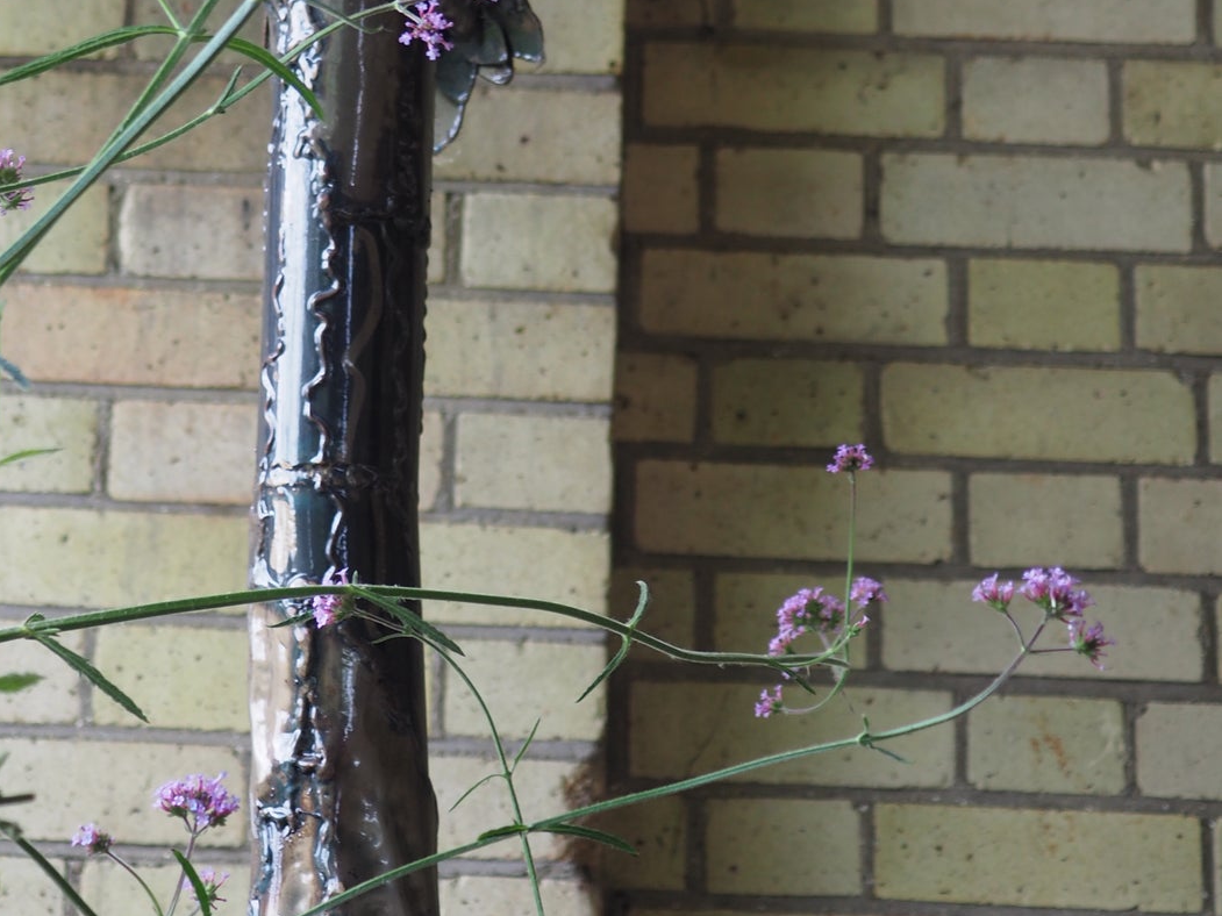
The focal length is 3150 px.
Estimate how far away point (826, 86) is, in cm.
222.3
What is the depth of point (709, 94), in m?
2.22
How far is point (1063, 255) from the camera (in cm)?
218.7
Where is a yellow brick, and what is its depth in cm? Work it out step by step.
Pixel: (1037, 861)
Endpoints: (878, 852), (1200, 870)
Size in pixels = sqrt((1200 - 878)**2 + (870 - 852)**2) = 323 px
Real size ~ 21.3 cm
Distance = focal length * real size / size in pixels = 3150 * 21.3 / 323 = 207.7 cm
